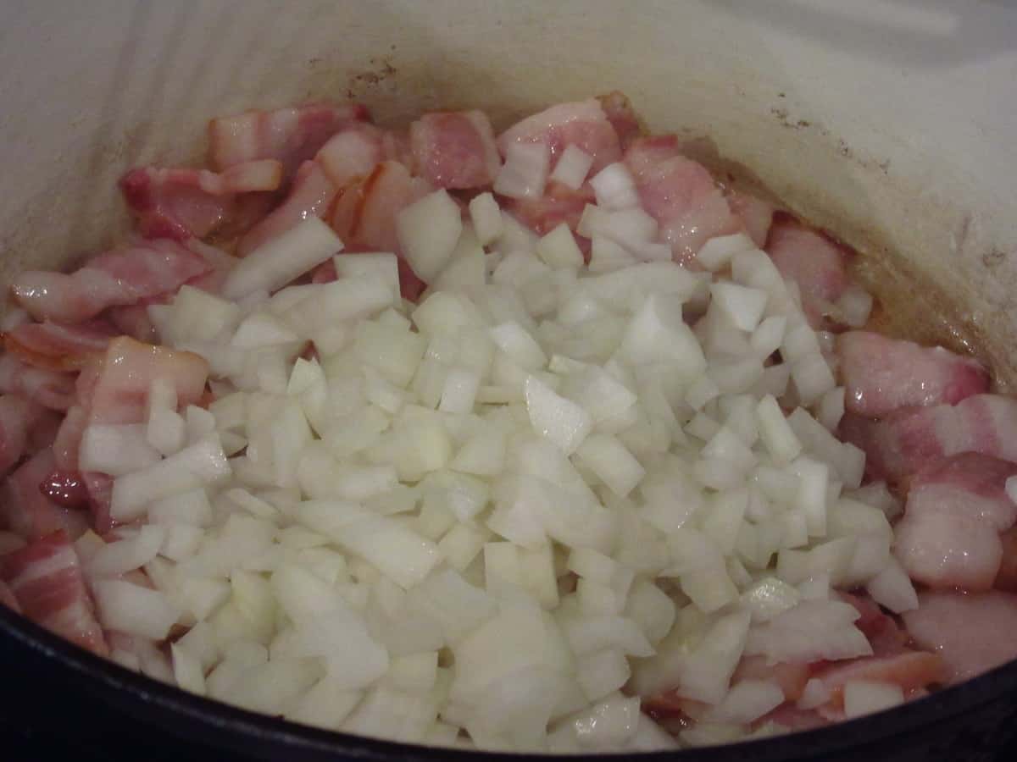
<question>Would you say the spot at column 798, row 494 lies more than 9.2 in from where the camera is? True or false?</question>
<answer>true</answer>
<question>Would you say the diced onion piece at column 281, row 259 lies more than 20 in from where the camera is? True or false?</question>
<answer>false</answer>
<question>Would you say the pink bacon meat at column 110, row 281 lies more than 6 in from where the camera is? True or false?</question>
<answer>true</answer>
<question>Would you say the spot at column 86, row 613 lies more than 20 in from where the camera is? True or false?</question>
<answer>false</answer>
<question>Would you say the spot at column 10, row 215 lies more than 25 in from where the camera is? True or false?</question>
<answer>false</answer>
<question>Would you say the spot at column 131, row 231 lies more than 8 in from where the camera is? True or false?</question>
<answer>true</answer>
